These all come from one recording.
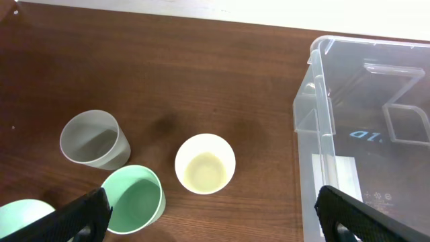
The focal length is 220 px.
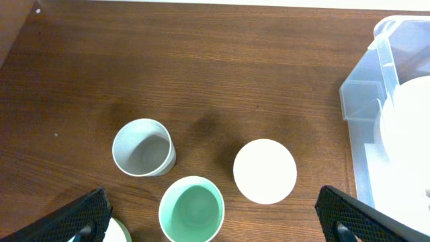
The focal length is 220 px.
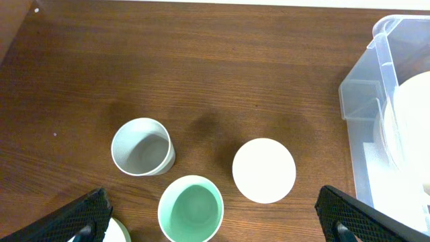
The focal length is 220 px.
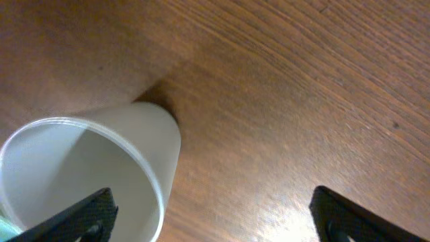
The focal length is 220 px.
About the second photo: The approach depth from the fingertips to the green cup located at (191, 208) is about 168 mm.
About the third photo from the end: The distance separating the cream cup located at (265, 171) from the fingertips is 182 mm.
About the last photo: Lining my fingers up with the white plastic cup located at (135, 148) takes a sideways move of 34 mm to the left.
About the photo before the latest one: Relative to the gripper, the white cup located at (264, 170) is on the right.
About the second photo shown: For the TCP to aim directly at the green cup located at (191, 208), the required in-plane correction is 35 mm to the left and 191 mm down.
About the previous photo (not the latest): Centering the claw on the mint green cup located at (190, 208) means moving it 37 mm to the left and 191 mm down.
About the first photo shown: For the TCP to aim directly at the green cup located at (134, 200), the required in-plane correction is 122 mm to the left and 181 mm down.
